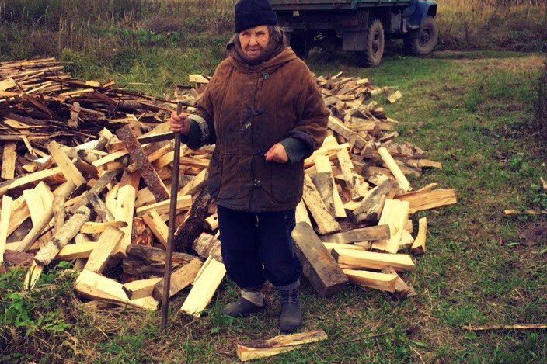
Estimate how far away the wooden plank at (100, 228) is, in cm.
436.7
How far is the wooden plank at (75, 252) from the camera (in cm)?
416.4
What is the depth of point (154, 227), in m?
4.406
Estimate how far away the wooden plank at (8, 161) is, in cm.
545.7
